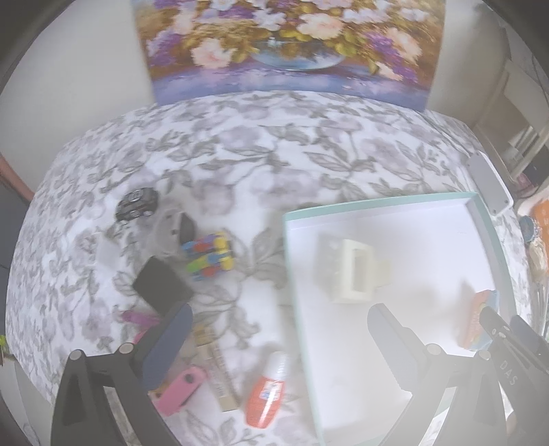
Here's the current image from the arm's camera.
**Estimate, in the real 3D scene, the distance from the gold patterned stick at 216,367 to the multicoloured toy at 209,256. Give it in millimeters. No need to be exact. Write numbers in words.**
ninety-six millimetres

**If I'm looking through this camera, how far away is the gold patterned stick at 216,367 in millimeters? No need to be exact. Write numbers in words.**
one hundred forty-seven millimetres

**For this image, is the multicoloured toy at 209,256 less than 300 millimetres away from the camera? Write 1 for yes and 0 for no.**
1

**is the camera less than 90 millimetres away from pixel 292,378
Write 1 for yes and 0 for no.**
0

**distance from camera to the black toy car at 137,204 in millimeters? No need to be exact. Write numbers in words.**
two hundred thirteen millimetres

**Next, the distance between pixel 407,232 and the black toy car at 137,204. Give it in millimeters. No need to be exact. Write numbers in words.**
three hundred nineteen millimetres

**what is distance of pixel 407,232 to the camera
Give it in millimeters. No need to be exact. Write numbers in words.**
two hundred five millimetres

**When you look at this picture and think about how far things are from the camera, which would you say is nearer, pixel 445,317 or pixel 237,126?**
pixel 445,317

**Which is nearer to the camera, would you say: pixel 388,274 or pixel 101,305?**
pixel 388,274

